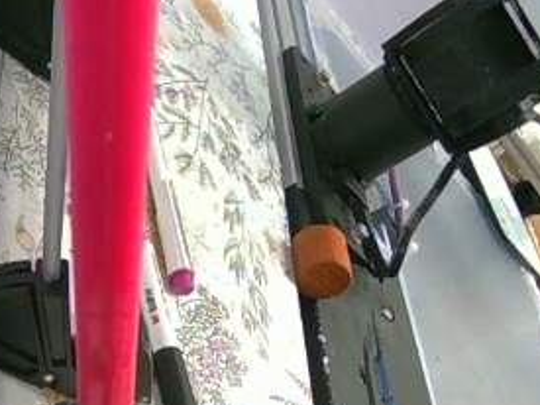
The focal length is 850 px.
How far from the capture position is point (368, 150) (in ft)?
1.913

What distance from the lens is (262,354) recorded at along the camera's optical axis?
387mm

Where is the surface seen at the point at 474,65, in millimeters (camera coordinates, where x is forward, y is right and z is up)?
(543, 116, 78)

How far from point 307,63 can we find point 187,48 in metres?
0.176

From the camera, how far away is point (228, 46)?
0.582 metres

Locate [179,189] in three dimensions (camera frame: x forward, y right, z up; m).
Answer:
(0.393, -0.043, 0.006)

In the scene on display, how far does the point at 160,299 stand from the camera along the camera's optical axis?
33.1 centimetres

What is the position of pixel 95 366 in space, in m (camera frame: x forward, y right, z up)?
(0.086, -0.018, -0.017)

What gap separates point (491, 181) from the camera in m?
1.116

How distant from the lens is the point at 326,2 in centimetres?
91.5

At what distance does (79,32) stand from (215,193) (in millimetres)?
377

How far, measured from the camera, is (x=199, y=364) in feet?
1.100

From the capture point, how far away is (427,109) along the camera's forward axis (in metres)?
0.561

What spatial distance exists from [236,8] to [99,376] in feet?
1.896

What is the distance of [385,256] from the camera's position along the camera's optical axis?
594mm
